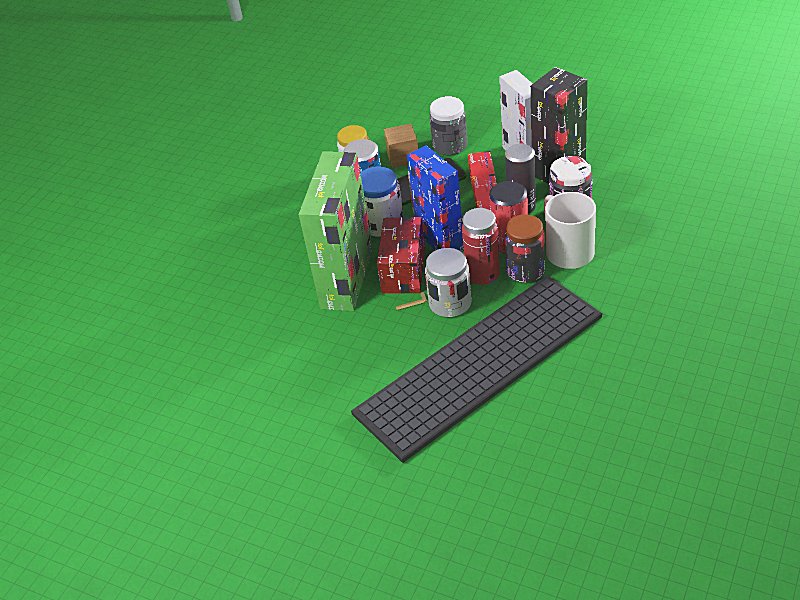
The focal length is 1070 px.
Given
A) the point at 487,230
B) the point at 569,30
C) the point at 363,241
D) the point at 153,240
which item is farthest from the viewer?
the point at 569,30

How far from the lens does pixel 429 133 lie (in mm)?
2213

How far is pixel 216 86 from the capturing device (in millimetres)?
2420

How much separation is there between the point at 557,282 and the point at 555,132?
0.968 feet

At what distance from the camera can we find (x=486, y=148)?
7.079 feet

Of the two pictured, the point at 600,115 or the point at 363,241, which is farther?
the point at 600,115

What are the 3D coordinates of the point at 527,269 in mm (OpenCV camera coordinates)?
(220, -53, 1849)

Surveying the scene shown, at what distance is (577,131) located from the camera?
6.505 feet

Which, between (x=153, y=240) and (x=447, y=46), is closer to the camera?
(x=153, y=240)

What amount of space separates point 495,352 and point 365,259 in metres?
0.327

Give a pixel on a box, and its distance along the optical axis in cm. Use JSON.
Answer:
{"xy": [401, 255], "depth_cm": 185.2}

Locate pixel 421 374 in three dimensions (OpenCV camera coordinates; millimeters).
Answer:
(35, 121, 1735)

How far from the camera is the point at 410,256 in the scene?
72.76 inches

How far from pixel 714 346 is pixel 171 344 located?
91.6 centimetres

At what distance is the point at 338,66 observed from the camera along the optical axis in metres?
2.424

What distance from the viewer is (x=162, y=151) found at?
2.268m

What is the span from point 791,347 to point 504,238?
20.25 inches

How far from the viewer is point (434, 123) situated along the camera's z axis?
2.105 meters
